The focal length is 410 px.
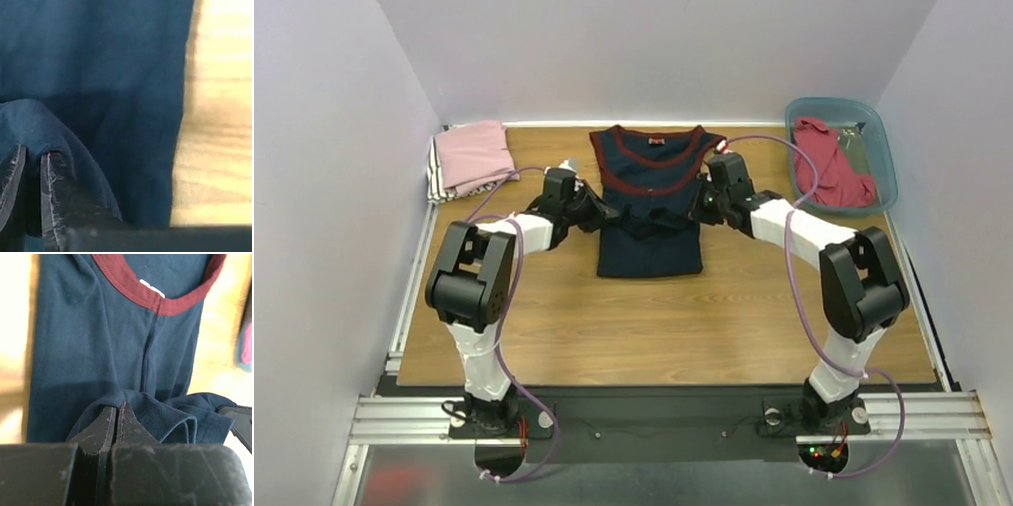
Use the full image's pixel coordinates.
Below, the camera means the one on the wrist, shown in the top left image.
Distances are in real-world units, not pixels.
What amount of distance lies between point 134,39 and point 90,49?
22 millimetres

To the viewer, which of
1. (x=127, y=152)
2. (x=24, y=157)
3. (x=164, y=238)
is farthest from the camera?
(x=127, y=152)

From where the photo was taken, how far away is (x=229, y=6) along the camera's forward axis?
193 mm

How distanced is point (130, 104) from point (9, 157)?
0.304 feet

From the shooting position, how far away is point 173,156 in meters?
0.209

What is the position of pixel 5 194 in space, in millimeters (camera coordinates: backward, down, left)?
(-94, 16, 28)

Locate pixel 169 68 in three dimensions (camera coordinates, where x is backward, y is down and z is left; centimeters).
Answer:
(-19.9, -2.8, -2.0)

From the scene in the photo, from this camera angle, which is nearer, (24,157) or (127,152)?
(24,157)

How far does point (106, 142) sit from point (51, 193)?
4.59 inches

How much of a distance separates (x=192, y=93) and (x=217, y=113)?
0.015 m

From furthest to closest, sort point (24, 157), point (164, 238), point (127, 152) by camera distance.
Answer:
point (127, 152)
point (24, 157)
point (164, 238)

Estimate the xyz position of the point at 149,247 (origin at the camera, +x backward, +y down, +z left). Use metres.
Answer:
(-0.034, 0.010, -0.002)

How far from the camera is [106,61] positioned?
0.205m

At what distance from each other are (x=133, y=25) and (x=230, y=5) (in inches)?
1.73

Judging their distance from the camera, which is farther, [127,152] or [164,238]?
[127,152]

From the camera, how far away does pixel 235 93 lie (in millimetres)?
200

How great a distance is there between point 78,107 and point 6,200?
0.410 feet

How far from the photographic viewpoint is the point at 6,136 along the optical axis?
0.551ft

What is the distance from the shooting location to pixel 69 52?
0.673ft

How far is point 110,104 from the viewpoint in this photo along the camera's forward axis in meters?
0.209

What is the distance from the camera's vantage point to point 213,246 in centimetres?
3.5

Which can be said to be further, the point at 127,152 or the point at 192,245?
the point at 127,152

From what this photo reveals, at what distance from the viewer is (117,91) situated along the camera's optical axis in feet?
0.678
